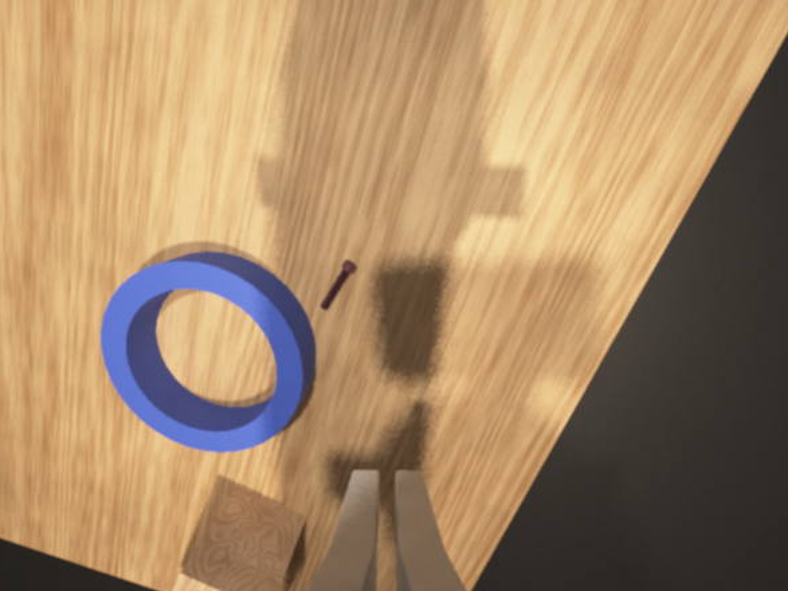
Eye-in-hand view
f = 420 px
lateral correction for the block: 7.9 cm to the left
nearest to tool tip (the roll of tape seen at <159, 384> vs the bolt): The bolt
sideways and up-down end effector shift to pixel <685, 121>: 12.0 cm to the right, then 10.3 cm up
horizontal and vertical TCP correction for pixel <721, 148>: 13.6 cm to the right, then 9.2 cm up
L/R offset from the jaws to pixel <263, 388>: 6.9 cm to the left
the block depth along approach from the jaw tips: 9.8 cm
